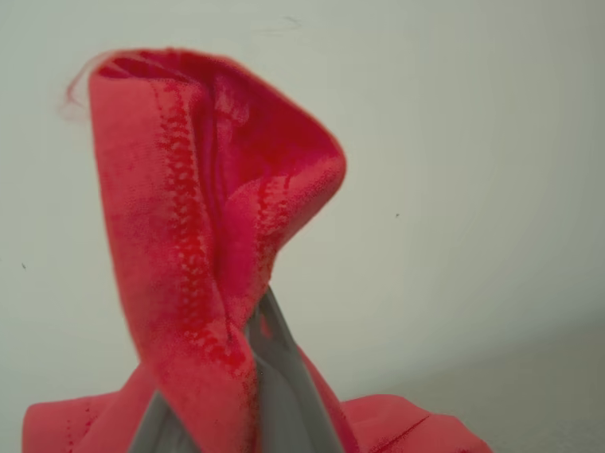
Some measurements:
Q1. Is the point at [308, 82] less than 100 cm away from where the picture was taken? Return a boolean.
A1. true

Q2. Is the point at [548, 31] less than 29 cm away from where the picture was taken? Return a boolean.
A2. false

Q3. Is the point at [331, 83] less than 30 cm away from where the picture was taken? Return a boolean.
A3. false

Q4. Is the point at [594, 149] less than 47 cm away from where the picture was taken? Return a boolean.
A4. false

